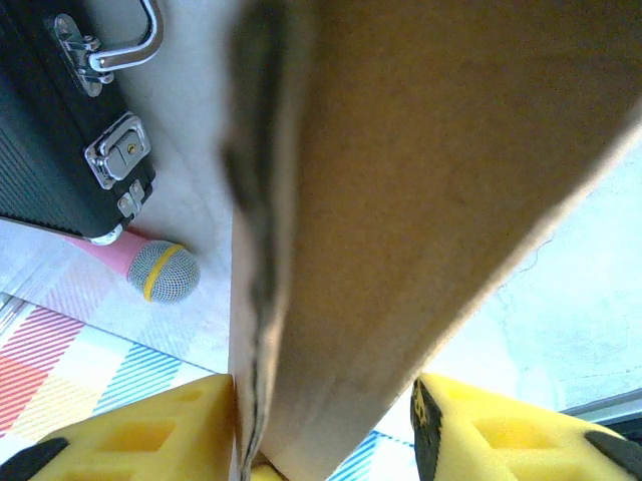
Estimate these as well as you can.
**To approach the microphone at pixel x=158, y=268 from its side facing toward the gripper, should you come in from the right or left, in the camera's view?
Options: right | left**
right

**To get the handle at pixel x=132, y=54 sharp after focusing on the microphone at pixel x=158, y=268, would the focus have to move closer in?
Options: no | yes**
yes

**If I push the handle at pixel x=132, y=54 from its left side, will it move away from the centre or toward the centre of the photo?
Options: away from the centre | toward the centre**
toward the centre

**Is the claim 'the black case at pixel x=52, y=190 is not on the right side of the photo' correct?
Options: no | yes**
yes

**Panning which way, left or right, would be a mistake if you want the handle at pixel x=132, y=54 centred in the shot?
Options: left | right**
right

